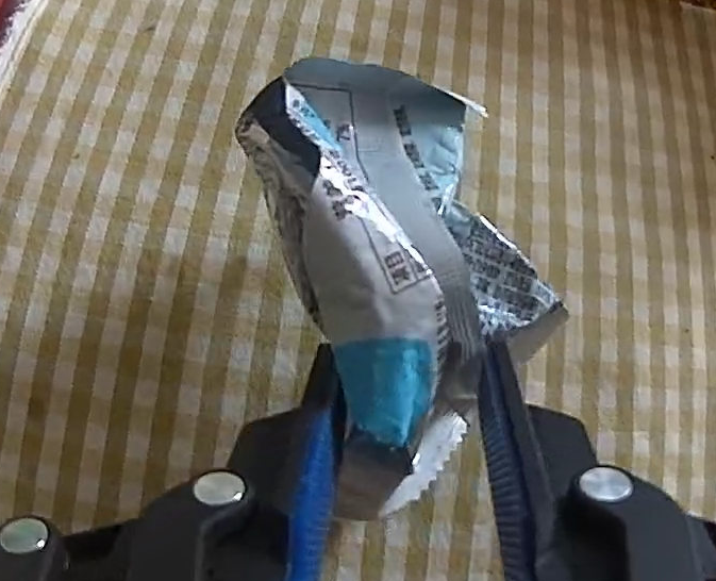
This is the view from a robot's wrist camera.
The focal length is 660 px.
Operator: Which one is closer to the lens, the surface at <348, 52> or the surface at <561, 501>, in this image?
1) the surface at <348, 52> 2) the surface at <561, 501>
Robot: 2
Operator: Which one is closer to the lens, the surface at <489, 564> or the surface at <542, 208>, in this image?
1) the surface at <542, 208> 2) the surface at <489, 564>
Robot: 2
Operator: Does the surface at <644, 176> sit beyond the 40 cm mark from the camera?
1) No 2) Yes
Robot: 1
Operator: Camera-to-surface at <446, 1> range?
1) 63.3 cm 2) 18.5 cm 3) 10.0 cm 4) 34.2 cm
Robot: 2
